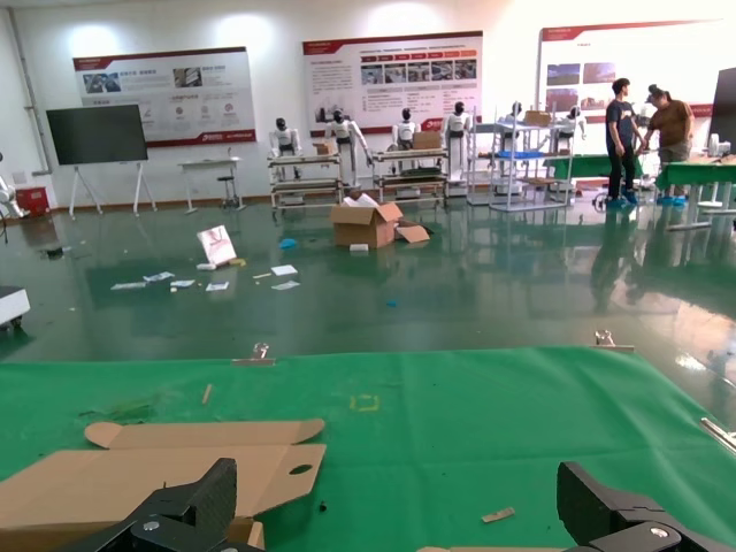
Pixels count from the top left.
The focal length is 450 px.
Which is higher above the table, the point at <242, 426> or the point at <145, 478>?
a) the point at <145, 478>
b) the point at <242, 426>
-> a) the point at <145, 478>
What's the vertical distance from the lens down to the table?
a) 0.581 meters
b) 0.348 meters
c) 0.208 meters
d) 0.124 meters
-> b) 0.348 meters
